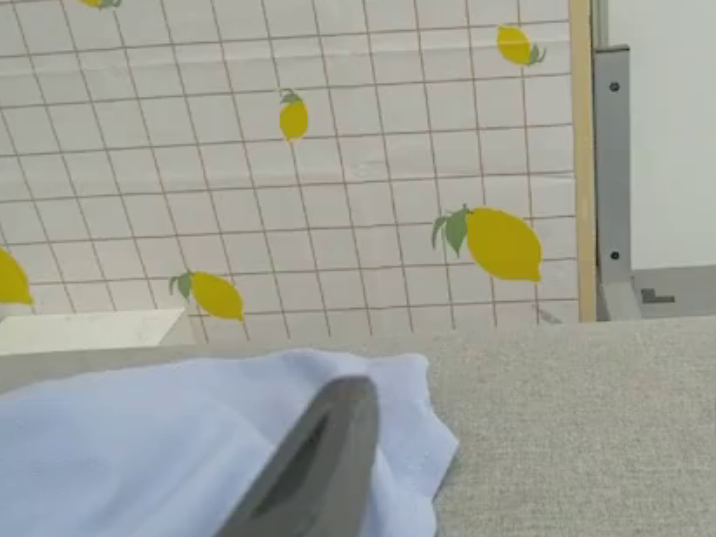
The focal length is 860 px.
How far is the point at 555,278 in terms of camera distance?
3.135ft

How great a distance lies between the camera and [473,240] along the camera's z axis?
0.956 meters

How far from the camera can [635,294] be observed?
1.100m

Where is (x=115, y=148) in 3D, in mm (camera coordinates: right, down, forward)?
(-252, -126, 987)

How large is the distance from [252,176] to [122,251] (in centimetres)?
18.6

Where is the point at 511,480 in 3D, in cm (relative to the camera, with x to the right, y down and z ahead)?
(6.0, 8.3, 32.5)

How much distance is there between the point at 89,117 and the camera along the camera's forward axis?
97.7cm

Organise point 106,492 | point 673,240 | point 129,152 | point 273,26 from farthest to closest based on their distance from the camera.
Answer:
point 673,240 > point 129,152 > point 273,26 > point 106,492

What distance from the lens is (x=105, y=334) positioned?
3.377 feet

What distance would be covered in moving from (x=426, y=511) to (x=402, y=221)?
0.668 metres

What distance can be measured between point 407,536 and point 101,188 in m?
0.796

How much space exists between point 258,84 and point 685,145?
0.525 m

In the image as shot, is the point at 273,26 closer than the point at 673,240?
Yes

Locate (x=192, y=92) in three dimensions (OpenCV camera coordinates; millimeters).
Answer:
(-165, -180, 945)

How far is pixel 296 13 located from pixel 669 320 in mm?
572

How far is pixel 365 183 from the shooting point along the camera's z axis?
951 mm

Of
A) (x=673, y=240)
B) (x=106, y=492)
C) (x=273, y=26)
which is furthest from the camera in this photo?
(x=673, y=240)

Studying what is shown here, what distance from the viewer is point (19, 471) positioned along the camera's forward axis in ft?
0.863

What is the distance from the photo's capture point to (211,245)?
1018 mm

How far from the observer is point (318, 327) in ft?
3.398

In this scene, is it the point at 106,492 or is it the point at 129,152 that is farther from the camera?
the point at 129,152

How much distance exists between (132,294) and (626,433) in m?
0.810
